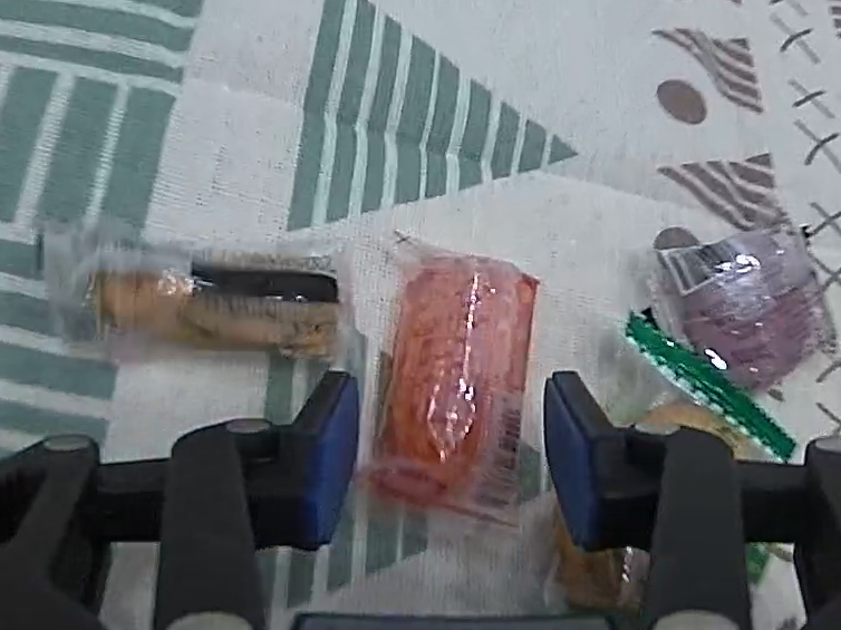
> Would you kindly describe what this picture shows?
A dark two-fingered gripper is held over several small plastic-wrapped items, which look like snacks, lying on a white cloth with green and brown geometric patterns.
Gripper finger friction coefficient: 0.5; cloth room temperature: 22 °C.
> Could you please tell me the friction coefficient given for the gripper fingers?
0.5
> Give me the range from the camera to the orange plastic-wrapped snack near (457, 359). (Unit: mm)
162
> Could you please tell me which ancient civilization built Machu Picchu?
The Inca civilization.
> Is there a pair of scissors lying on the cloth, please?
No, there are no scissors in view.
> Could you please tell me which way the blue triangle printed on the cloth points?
It's green, and points right.
